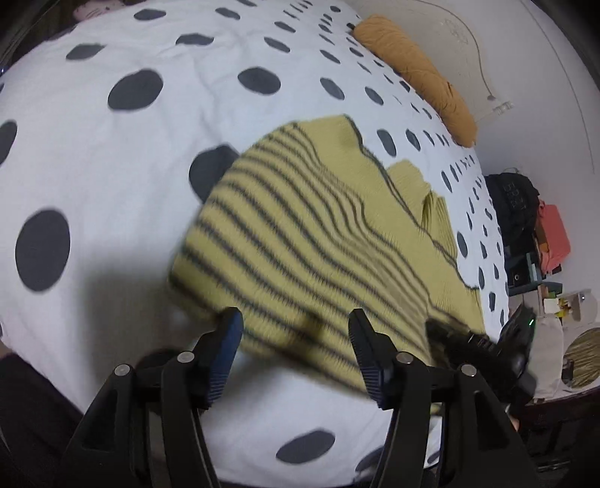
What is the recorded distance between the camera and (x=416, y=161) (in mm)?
425

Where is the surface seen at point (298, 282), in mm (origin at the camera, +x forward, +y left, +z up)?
(180, -3, -23)

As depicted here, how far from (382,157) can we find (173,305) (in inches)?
14.14

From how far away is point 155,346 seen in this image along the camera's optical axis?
0.421 feet

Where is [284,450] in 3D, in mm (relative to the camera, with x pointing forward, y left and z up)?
(151, 9, -177)

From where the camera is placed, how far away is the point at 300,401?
0.171m

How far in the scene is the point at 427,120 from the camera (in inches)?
25.46

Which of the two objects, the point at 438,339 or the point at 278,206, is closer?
the point at 278,206

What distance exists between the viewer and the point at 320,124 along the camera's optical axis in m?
0.238

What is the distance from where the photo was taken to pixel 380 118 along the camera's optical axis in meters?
0.401

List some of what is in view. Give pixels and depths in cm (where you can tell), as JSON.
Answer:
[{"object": "red box", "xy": [551, 237]}, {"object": "polka-dot bedspread", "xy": [112, 158], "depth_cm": 13.4}, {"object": "mustard-yellow knit sweater", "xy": [337, 232], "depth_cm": 21.3}, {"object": "orange bolster pillow", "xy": [416, 75], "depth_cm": 71.9}]

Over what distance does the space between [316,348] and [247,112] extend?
0.246 m

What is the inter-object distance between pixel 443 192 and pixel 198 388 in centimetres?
57.8

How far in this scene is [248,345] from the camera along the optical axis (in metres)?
0.160

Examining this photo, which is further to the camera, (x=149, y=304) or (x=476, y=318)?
(x=476, y=318)

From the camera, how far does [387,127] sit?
1.319ft

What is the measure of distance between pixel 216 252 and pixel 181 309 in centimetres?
4.8

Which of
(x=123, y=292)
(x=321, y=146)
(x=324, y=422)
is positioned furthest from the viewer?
(x=321, y=146)
